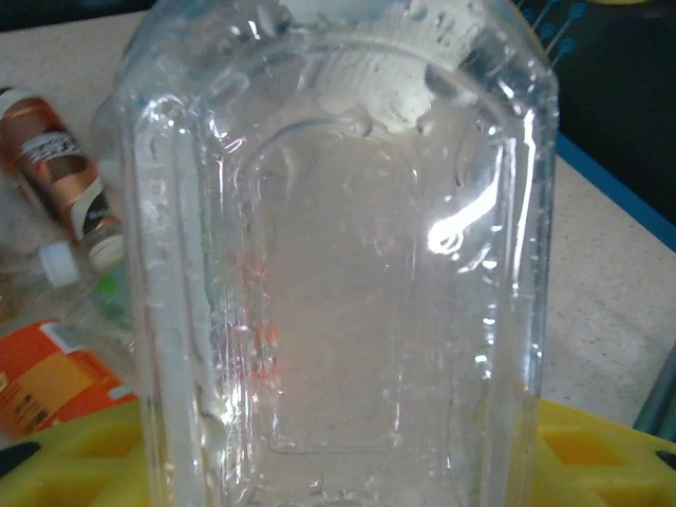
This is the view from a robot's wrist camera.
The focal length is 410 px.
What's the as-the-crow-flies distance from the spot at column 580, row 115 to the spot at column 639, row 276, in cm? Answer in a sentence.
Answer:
The segment joining the spot at column 580, row 115 and the spot at column 639, row 276 has a length of 25.5 cm.
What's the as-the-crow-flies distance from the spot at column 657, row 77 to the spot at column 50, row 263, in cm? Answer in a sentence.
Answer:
The segment joining the spot at column 657, row 77 and the spot at column 50, row 263 has a length of 68.0 cm.
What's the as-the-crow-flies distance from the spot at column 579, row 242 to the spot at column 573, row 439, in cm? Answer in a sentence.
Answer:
The segment joining the spot at column 579, row 242 and the spot at column 573, row 439 has a length of 49.3 cm.
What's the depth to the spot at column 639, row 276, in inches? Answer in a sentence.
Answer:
In this image, the depth of the spot at column 639, row 276 is roughly 19.0 in.
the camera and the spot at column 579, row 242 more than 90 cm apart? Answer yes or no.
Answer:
No.
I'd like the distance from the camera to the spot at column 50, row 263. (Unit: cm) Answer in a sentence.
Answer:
The camera sees the spot at column 50, row 263 at a depth of 27.1 cm.
